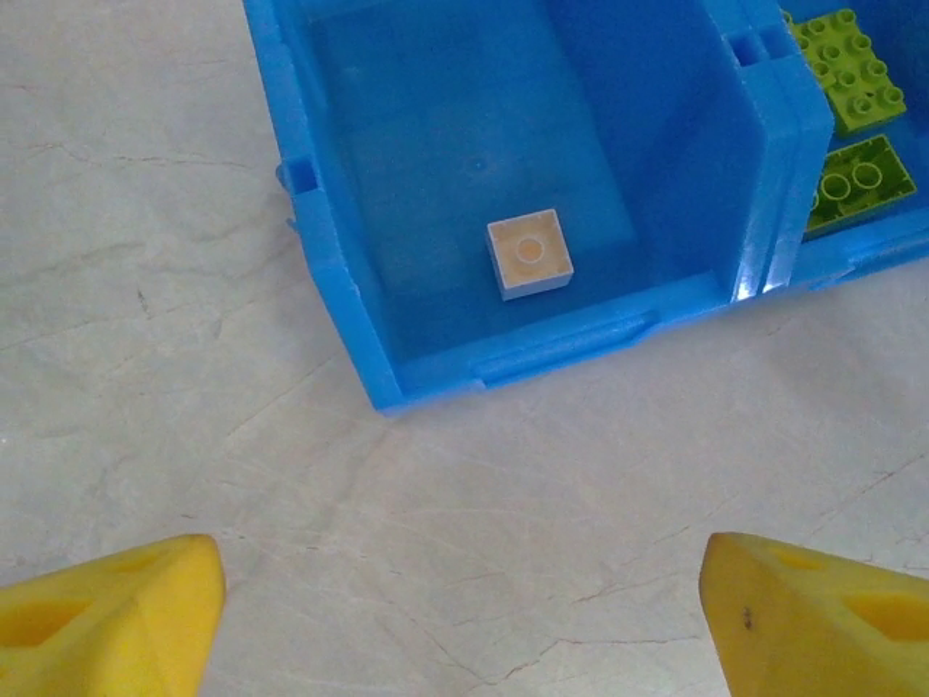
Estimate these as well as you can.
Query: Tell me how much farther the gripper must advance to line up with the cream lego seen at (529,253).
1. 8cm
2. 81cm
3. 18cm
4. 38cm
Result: 3
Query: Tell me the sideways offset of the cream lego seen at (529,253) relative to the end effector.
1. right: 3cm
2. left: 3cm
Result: 1
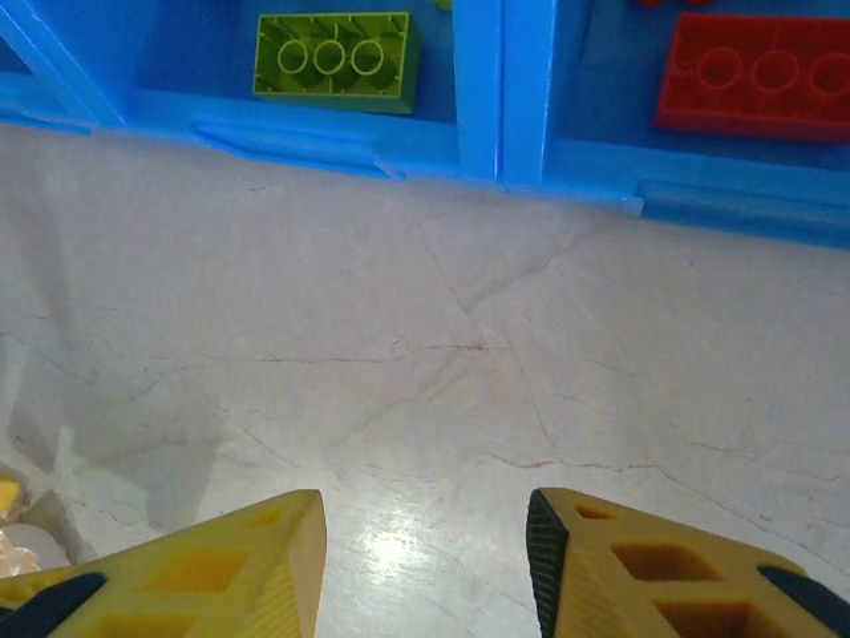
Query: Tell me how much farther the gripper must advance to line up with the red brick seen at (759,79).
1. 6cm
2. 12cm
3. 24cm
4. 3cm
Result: 2
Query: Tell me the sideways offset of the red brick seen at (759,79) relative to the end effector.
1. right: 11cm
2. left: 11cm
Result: 1
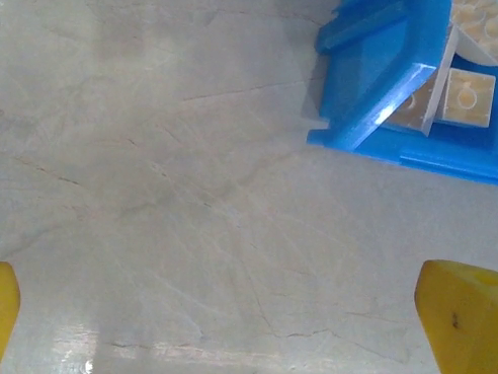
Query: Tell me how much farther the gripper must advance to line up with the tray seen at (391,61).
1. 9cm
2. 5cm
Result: 1
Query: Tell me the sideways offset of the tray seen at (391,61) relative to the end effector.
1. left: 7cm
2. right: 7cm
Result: 2
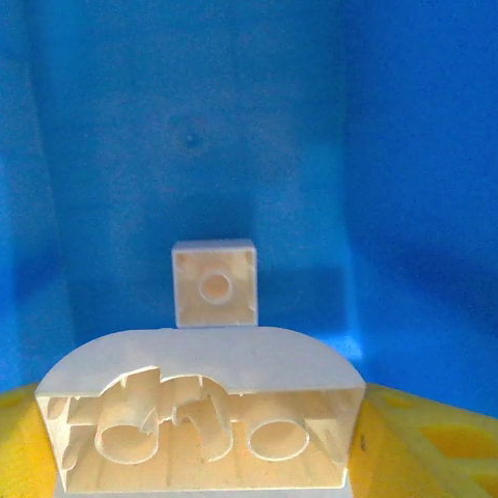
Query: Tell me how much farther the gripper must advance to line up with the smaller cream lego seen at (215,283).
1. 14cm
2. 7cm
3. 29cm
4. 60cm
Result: 2
